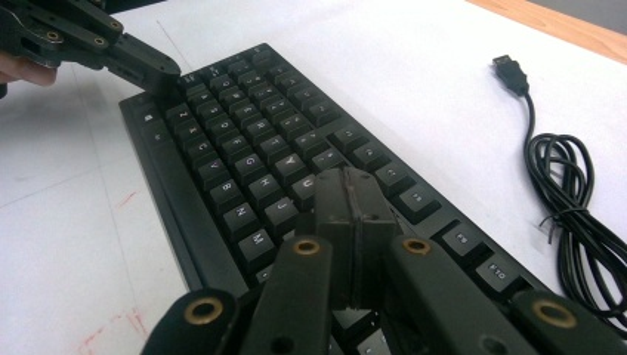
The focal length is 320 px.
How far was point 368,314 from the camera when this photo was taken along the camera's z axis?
5.04 inches

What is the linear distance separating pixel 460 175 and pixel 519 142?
0.054 meters

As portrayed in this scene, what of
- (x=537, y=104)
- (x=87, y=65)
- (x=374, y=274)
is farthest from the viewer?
(x=537, y=104)

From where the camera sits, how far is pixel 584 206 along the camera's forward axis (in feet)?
0.551

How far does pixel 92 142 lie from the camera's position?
0.232 meters

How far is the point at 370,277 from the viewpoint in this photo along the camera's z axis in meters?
0.079

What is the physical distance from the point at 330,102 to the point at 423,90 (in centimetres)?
8.5

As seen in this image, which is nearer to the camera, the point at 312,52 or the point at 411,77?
the point at 411,77

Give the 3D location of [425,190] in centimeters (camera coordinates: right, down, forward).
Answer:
(5.7, 0.7, 16.4)

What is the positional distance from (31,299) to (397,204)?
19.0cm

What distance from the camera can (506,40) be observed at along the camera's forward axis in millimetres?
292

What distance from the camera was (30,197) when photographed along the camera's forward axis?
0.665ft

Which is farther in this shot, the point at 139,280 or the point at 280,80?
the point at 280,80

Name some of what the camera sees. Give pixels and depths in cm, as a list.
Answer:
- keyboard [222,148]: 19.5 cm
- coil [562,184]: 18.7 cm

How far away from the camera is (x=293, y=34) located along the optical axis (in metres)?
0.315

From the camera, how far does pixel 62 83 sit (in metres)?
0.282

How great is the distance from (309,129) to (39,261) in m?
0.168

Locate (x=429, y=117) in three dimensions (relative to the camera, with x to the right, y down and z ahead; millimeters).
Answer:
(84, -43, 232)
